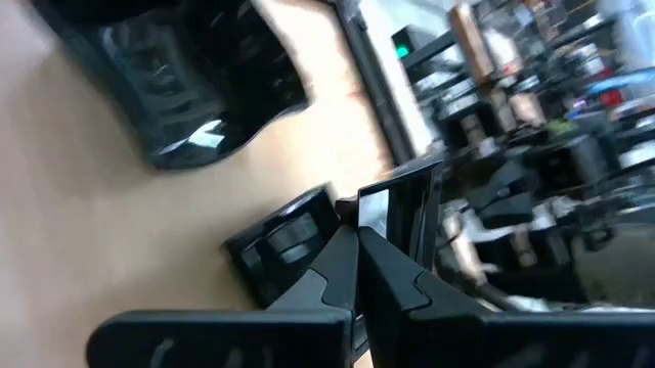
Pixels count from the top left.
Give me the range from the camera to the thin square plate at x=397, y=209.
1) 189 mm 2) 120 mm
2) 120 mm
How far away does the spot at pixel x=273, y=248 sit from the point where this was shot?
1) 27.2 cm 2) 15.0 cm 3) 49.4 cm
2) 15.0 cm
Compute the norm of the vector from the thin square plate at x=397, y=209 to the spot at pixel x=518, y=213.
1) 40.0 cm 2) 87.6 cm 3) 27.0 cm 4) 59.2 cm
3) 27.0 cm
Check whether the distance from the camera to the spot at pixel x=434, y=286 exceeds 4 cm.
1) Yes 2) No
1) Yes
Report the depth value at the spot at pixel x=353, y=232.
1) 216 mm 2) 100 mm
2) 100 mm
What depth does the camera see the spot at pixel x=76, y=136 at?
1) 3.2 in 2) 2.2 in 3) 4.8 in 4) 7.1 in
3) 4.8 in
